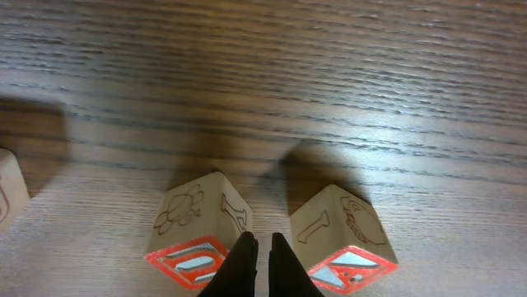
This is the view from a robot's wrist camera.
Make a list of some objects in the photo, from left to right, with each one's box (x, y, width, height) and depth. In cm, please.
- wooden alphabet block: [145, 172, 108, 118]; 9.5 cm
- wooden alphabet block: [291, 185, 107, 110]; 9.7 cm

